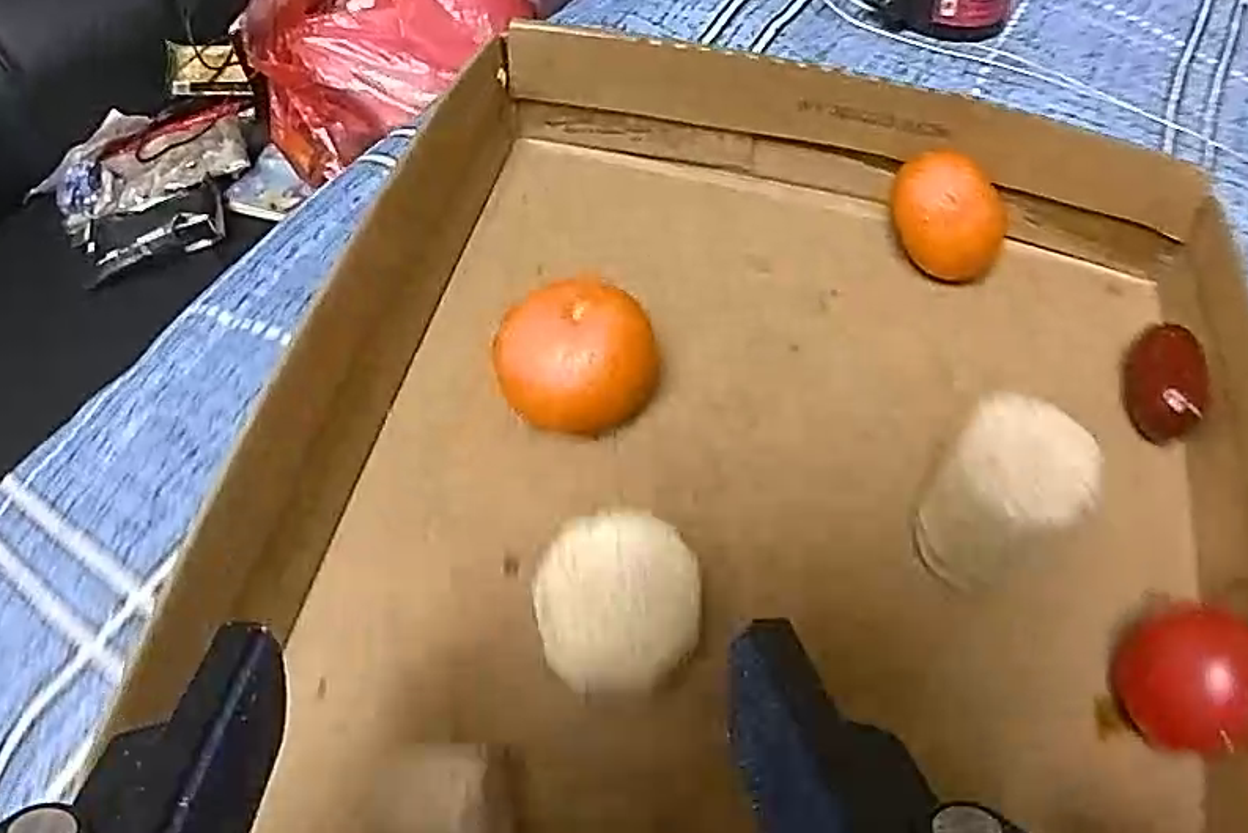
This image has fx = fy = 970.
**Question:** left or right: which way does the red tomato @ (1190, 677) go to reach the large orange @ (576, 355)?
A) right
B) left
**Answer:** B

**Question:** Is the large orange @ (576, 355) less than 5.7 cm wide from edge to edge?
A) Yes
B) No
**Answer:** A

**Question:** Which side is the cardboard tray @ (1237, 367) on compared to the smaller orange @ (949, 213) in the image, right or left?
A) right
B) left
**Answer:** A

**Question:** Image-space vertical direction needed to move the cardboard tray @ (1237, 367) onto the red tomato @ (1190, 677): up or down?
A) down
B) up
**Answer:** A

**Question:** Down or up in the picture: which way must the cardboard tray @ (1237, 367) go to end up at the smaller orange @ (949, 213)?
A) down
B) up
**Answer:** B

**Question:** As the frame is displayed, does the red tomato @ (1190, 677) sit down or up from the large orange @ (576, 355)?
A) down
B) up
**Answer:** A

